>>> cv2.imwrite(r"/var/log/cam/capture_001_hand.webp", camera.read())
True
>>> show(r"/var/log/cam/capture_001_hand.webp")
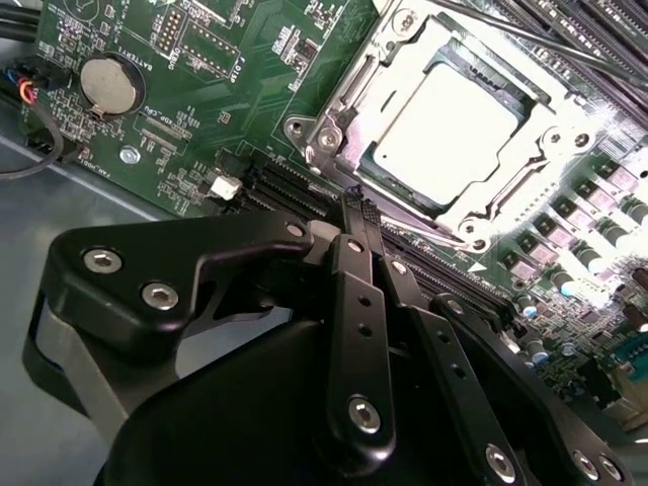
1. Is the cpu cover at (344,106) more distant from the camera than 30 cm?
no
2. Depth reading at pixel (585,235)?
Its depth is about 17.3 cm.
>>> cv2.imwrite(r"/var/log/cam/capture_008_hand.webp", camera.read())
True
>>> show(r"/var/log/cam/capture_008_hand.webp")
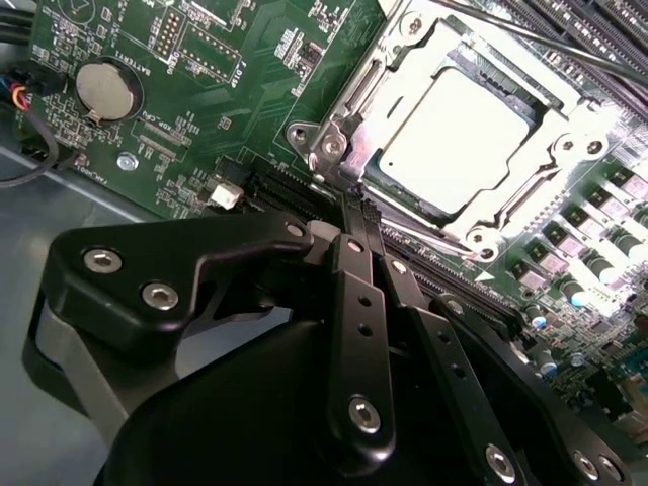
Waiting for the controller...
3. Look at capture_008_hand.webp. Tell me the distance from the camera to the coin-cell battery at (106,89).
13.9 cm, roughly.
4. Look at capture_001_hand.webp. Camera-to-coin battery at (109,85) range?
14.5 cm.
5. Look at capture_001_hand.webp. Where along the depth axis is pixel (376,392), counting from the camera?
Estimated at 6.8 cm.
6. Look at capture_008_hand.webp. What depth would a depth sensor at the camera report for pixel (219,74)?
It's roughly 14.1 cm from the lens.
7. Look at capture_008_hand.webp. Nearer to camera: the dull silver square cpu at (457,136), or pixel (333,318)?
Pixel (333,318) is nearer.
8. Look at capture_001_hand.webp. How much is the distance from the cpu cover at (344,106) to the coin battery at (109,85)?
I get 8.6 cm.
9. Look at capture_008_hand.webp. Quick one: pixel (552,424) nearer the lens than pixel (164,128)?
yes
